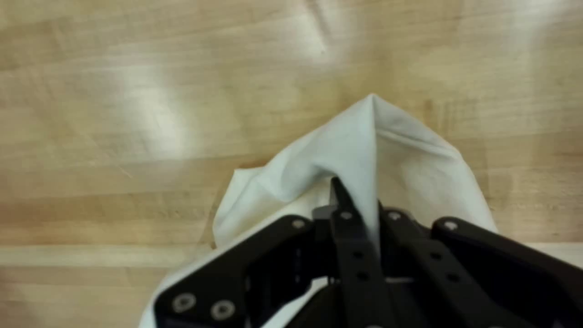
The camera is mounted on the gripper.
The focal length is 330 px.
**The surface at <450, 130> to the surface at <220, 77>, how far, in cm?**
Just about 14.6 cm.

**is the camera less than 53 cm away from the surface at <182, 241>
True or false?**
True

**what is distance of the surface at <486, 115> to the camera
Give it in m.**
It's 0.194 m away.

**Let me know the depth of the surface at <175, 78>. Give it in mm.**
It's roughly 218 mm from the lens.

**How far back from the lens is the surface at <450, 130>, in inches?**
It's about 7.9 in away.

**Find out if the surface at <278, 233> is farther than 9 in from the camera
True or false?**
False

